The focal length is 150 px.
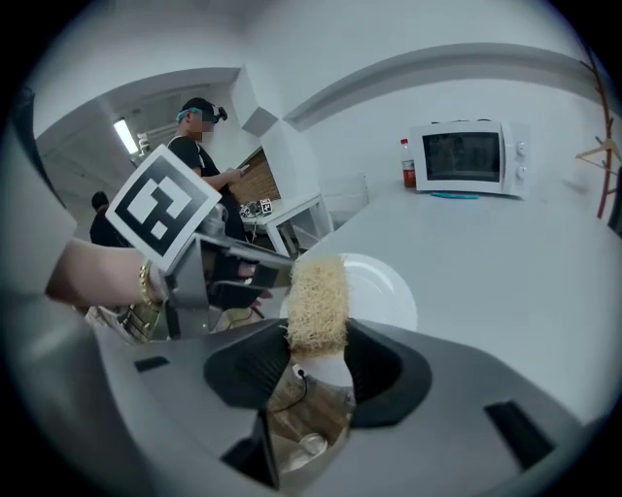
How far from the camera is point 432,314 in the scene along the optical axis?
132 millimetres

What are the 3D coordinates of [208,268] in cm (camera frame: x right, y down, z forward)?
(-8.5, 1.7, 10.3)

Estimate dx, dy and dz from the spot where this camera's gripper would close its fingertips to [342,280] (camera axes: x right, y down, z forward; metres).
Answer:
(0.030, -0.027, 0.007)

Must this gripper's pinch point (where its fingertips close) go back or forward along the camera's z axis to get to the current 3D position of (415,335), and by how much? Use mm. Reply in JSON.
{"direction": "back", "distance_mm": 48}

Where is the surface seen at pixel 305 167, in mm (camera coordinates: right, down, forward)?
(-77, -741, 1255)

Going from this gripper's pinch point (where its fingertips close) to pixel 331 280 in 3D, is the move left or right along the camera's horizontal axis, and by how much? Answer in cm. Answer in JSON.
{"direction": "right", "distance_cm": 2.1}

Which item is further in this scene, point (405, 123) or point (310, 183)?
point (310, 183)

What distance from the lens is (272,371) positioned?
0.074 m

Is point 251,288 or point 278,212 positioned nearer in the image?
point 251,288

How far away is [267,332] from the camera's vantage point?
0.254 feet

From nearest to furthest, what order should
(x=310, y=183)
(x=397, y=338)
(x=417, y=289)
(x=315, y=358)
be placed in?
(x=397, y=338), (x=315, y=358), (x=417, y=289), (x=310, y=183)

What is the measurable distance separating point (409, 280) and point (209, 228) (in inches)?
9.71

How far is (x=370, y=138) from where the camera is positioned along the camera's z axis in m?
0.835

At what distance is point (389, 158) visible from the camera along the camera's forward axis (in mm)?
835

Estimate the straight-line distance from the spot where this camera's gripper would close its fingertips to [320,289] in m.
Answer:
0.024

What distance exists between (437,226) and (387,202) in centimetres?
26.6

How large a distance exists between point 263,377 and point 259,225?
3.022ft

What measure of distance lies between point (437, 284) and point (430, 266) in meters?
0.042

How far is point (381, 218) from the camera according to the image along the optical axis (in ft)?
1.305

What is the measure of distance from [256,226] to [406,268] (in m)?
0.926

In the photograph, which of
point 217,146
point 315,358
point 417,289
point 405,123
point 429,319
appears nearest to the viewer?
point 315,358

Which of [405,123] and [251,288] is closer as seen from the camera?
[251,288]

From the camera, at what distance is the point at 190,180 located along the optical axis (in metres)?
0.076

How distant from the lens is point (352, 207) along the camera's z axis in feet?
3.075

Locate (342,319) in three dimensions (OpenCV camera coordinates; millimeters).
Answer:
(20, 51, 96)

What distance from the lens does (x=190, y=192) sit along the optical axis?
76mm

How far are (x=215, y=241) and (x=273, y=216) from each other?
2.744ft
